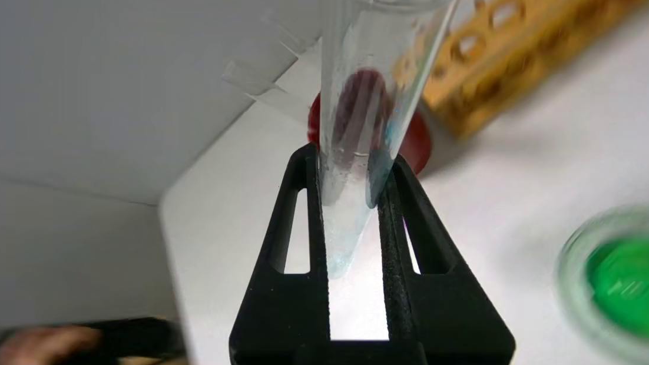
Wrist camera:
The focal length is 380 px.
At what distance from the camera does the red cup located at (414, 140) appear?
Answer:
31.2 centimeters
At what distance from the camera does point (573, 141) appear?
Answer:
28.5 centimeters
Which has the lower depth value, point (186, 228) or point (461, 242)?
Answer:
point (461, 242)
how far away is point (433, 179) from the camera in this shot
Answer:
33.8 centimeters
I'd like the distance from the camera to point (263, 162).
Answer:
46.2 centimeters
